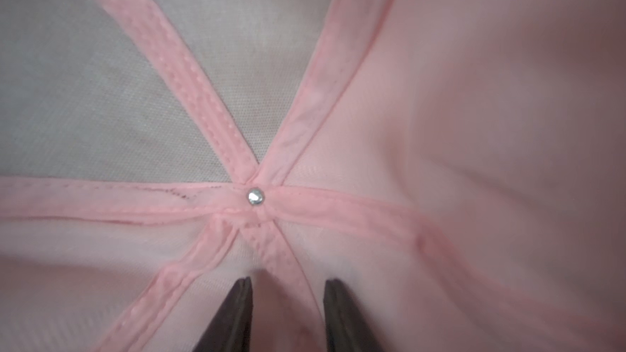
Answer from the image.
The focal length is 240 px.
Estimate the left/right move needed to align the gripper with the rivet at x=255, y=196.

Left by 1.5 cm.

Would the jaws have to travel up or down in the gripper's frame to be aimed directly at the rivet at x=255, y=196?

Up.

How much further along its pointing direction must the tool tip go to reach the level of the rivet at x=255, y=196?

Roughly 2.6 cm.

